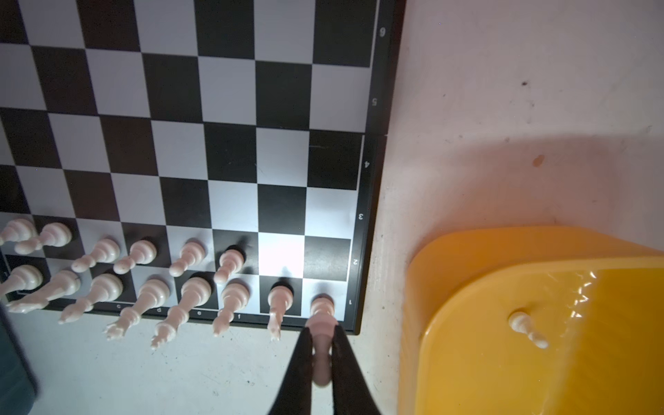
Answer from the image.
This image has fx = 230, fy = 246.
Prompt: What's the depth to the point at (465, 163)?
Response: 15.5 centimetres from the camera.

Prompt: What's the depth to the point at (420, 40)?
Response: 13.5 centimetres from the camera.

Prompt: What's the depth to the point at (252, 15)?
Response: 12.2 centimetres from the camera.

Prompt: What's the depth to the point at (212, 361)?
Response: 21.7 centimetres from the camera.

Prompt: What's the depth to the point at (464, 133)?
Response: 15.0 centimetres from the camera.

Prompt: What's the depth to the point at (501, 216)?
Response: 16.5 centimetres from the camera.

